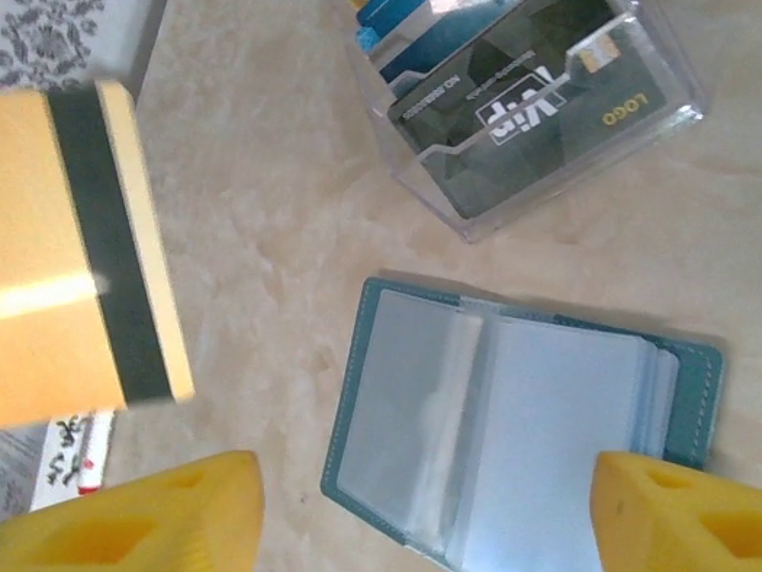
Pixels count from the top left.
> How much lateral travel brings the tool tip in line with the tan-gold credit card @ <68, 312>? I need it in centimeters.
9.3 centimeters left
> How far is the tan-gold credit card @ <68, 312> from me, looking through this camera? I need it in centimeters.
14.7 centimeters
